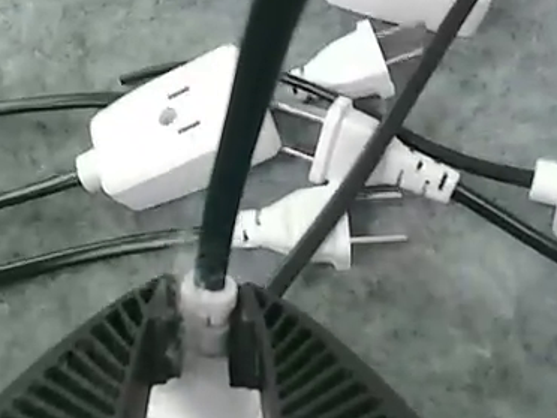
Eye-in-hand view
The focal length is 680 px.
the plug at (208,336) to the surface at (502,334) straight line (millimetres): 84
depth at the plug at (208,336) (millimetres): 123
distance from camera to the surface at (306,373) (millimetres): 105
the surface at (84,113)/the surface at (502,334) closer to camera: surface at (502,334)
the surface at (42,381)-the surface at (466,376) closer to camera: surface at (42,381)
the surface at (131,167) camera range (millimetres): 179
